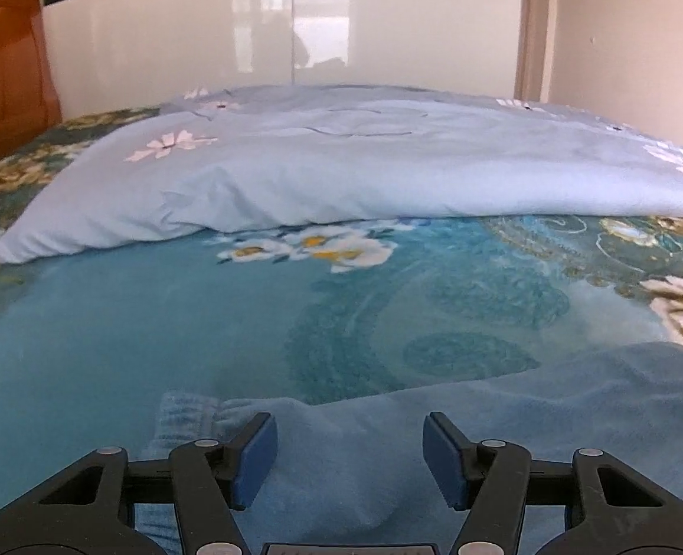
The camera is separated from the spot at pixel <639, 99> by 218.8 centimeters.
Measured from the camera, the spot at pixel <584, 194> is 49.2 centimeters away.
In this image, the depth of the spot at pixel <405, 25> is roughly 165.7 centimeters.
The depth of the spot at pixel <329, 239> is 43.3 centimeters.
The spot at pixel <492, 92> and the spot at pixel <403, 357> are 194.2 centimeters apart.
